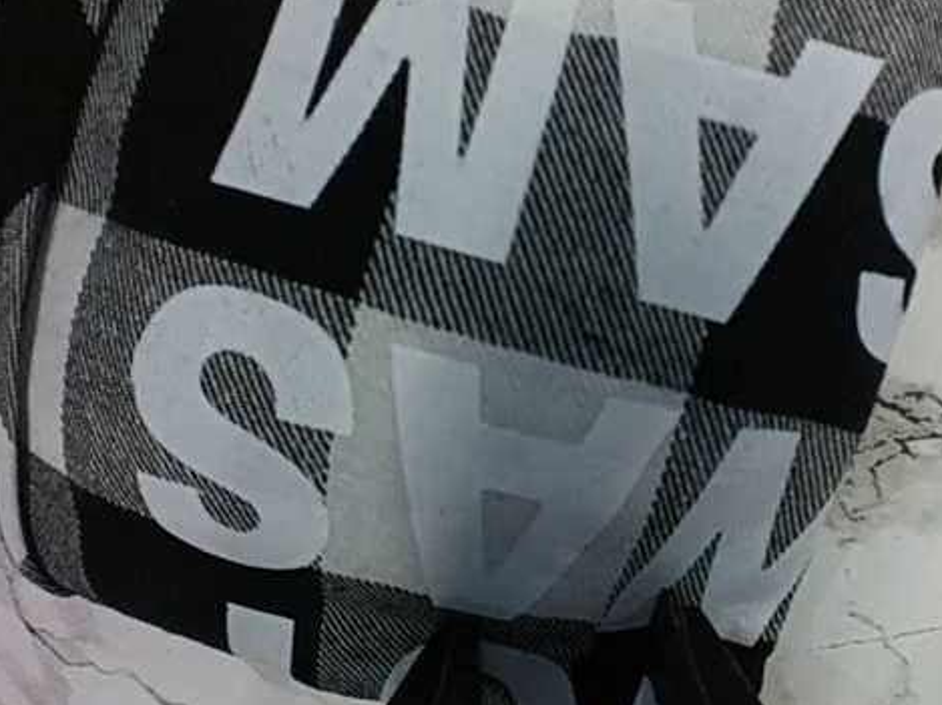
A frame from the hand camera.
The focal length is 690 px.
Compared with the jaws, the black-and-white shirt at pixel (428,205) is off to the left.
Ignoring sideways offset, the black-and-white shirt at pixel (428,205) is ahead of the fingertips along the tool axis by 0.9 cm.
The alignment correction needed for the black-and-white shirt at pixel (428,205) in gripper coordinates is 1.4 cm left and 6.5 cm up.
